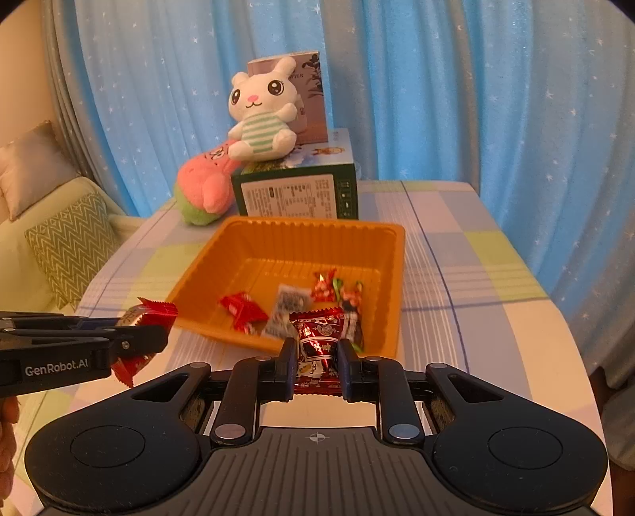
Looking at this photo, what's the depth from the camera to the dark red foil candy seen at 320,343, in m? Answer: 0.143 metres
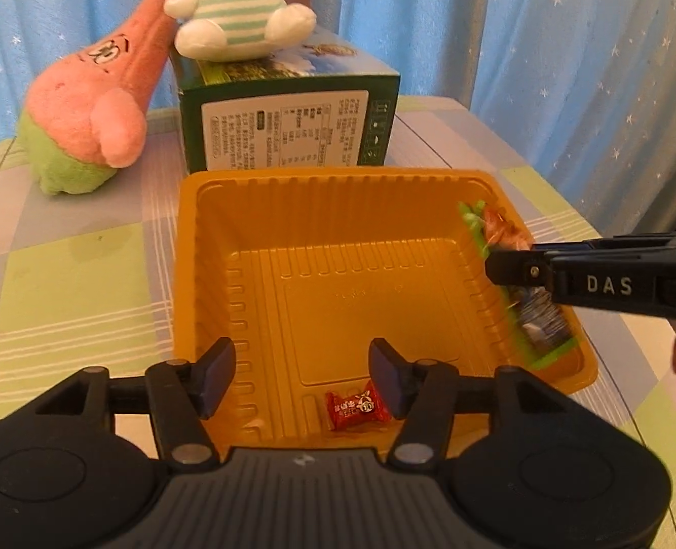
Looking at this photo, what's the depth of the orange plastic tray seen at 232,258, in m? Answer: 0.300 metres
